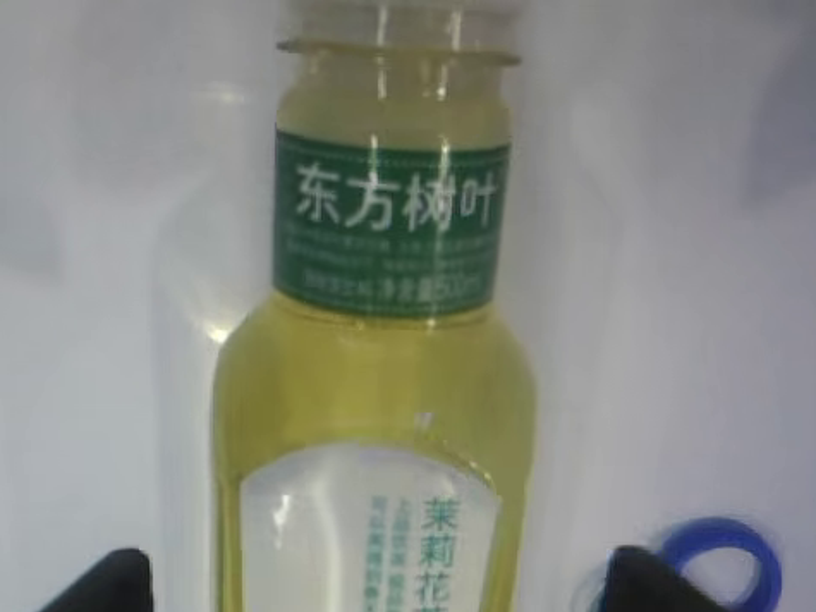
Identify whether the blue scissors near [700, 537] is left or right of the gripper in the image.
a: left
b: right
b
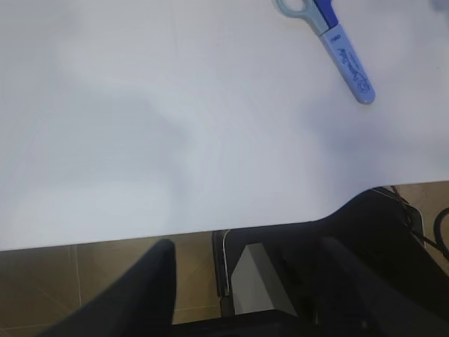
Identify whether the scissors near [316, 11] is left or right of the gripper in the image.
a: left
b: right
b
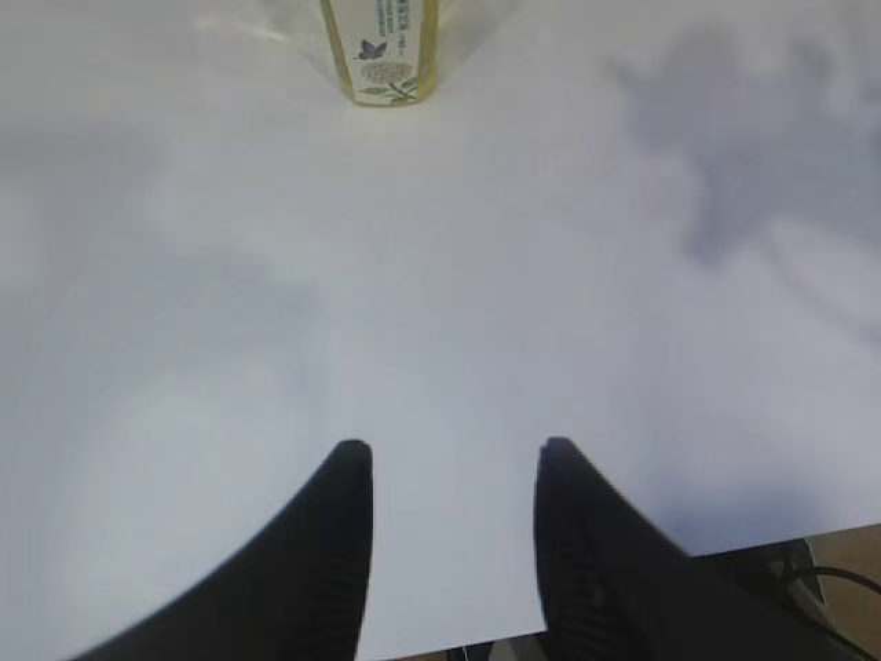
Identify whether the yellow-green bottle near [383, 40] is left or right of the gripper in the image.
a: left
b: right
a
